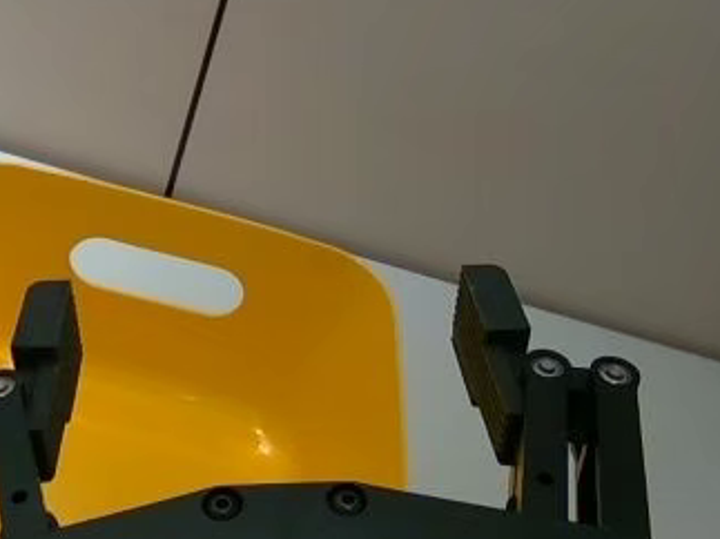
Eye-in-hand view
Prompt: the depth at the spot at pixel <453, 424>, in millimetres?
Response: That's 504 mm.

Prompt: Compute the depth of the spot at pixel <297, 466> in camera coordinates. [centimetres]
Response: The spot at pixel <297, 466> sits about 43.3 cm away.

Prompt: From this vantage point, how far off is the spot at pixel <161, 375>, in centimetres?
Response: Close to 43.1 cm.

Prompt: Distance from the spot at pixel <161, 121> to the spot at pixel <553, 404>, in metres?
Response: I get 0.378 m.

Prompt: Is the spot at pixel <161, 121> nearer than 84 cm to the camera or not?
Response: Yep.

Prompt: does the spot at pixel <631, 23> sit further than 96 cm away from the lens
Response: Nope.

